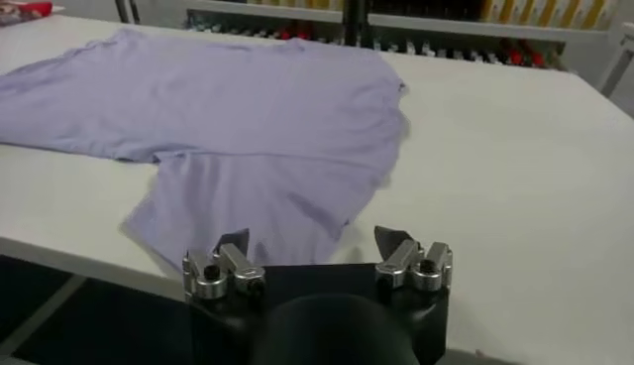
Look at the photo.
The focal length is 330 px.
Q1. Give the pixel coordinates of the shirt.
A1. column 249, row 110

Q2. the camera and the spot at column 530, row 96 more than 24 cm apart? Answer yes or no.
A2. yes

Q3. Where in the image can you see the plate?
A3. no plate in view

